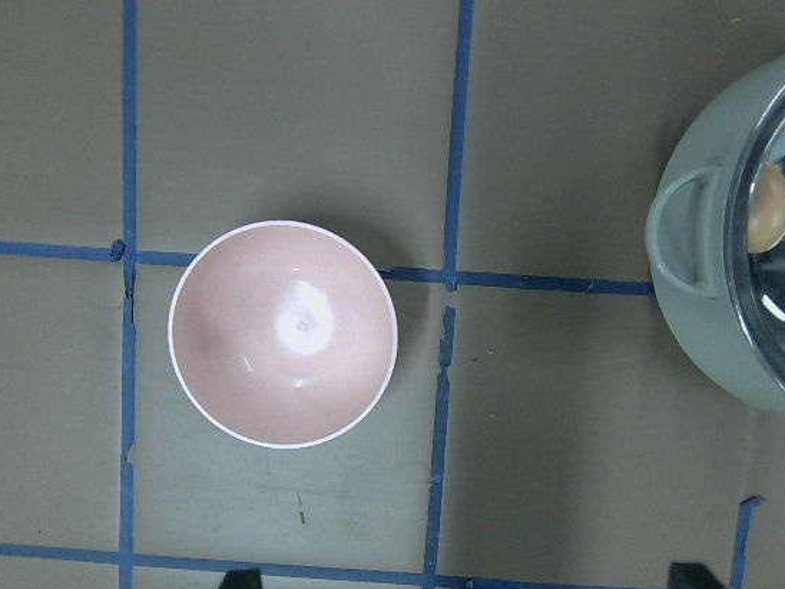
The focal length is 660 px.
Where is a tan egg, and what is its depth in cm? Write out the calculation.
Pixel: (772, 204)
Opposite edges: (766, 250), (775, 166)
Span in pixels = √((775 − 766)² + (250 − 166)²) = 84 px
Real span ≈ 5.1 cm
Distance from the camera = focal length × real span ÷ span in pixels = 660 × 5.1 ÷ 84 = 40.1 cm
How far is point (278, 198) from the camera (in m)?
0.488
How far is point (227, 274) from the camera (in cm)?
46.0
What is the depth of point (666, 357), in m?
0.499
